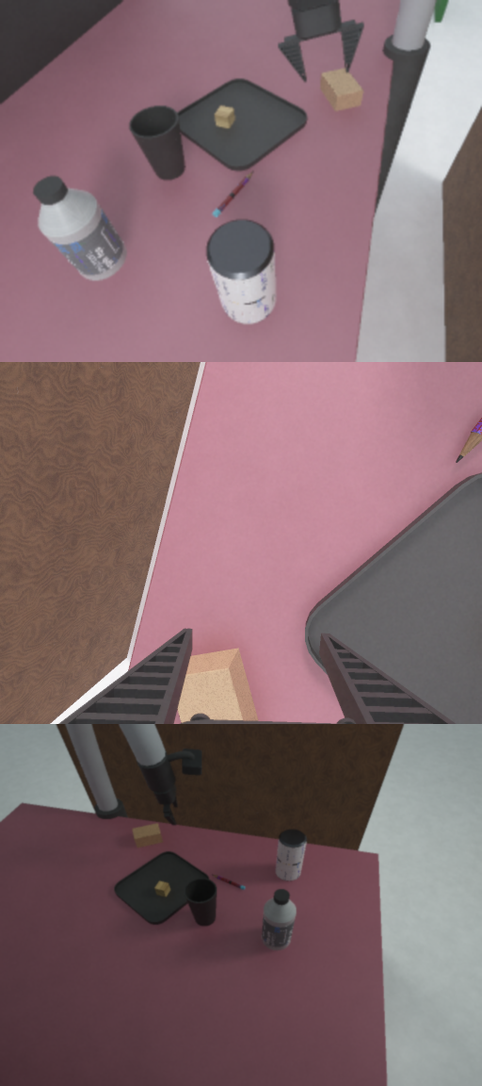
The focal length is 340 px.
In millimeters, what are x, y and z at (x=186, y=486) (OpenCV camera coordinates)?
(-42, -44, 265)

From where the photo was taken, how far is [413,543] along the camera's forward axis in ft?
0.764

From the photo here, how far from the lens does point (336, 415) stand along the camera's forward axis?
0.235m

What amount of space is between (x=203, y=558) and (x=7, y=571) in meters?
0.433

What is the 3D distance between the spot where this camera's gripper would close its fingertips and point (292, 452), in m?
0.148

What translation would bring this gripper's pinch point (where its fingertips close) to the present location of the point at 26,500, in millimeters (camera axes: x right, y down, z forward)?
(-340, -109, 380)

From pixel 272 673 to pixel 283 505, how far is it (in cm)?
13.3

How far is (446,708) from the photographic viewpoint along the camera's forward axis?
243 mm

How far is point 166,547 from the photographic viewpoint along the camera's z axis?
0.904ft

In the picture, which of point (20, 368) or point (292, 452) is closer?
point (292, 452)

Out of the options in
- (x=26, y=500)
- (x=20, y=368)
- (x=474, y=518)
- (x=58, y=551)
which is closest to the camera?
(x=474, y=518)

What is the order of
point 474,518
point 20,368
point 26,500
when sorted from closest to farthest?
1. point 474,518
2. point 20,368
3. point 26,500

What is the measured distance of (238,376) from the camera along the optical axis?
0.805ft

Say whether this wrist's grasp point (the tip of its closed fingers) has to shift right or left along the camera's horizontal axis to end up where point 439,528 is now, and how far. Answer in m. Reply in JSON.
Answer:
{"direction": "right", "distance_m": 0.126}

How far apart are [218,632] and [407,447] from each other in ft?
0.636

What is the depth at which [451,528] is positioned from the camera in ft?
0.744

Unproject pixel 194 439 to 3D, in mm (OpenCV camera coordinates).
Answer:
(-35, -79, 258)

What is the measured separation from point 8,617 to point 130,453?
40.2cm

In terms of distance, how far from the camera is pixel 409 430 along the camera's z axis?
22.7cm

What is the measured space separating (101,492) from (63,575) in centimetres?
18.4

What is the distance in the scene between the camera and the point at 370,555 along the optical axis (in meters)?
0.243

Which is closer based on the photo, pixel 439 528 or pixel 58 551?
pixel 439 528

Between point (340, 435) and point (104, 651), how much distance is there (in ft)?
3.050

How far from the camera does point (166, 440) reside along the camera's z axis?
0.911 m

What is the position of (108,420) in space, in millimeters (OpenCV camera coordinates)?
(-255, -235, 655)
